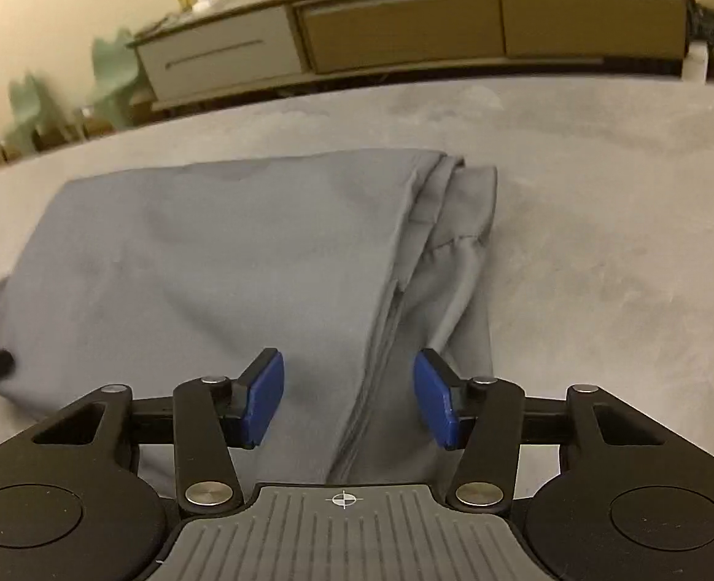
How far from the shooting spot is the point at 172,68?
4.757ft

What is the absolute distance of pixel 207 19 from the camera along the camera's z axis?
4.214 feet

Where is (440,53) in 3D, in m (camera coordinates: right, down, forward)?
(0.256, -0.710, 1.238)

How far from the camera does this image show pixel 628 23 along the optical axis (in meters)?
0.997

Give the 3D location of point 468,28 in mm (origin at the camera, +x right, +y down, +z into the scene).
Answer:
(332, -760, 1156)

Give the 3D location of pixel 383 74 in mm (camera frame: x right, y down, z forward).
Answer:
(86, -681, 1334)

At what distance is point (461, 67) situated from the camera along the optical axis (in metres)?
1.284

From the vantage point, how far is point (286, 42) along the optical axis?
4.322 feet

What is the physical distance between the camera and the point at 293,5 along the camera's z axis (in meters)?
1.210

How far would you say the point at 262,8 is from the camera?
1.237 meters

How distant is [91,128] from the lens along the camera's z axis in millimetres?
1648

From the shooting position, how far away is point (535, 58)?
3.856ft
